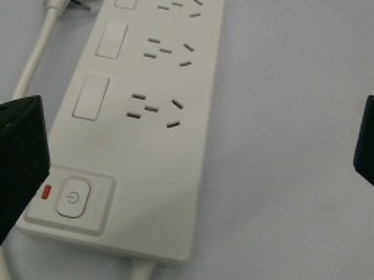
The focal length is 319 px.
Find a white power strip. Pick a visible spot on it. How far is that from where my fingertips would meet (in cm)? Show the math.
Where the fingertips would meet: at (209, 122), depth ≈ 11.2 cm
White power strip: at (144, 112), depth ≈ 18.5 cm
Ahead = object depth - fingertip depth = 18.5 - 11.2 = 7.3 cm
Right of the fingertips ≈ -3.1 cm
Down from the fingertips ≈ -0.2 cm
Distance = sqrt(ahead^2 + right^2 + down^2) = sqrt(7.3^2 + (-3.1)^2 + (-0.2)^2) = 7.9 cm
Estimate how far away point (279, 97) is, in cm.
23.1
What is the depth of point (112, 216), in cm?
15.5
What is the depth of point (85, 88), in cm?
18.7
